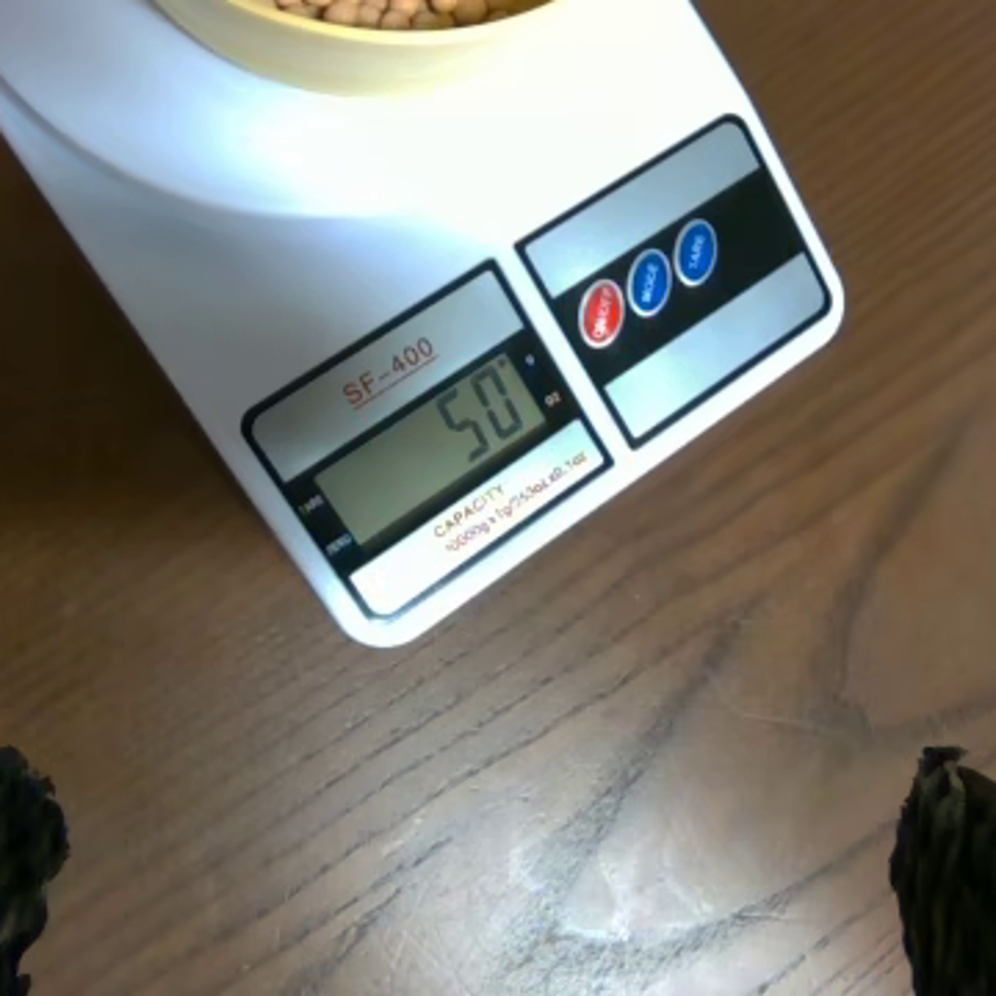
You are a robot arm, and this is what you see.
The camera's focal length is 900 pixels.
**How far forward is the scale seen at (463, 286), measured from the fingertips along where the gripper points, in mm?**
126 millimeters

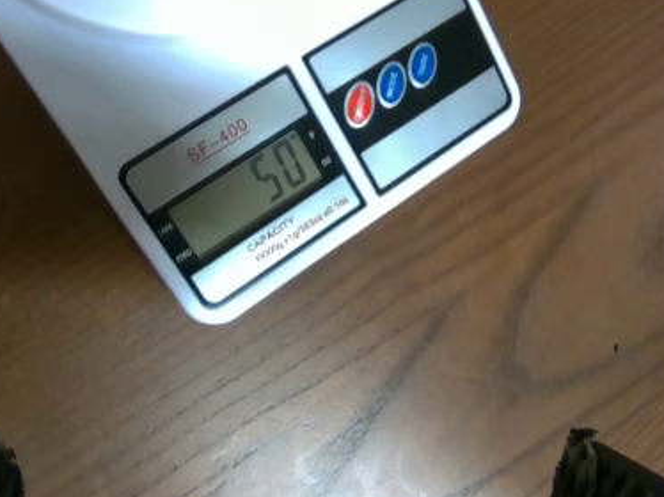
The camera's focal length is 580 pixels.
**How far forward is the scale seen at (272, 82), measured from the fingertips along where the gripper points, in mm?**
125 millimeters

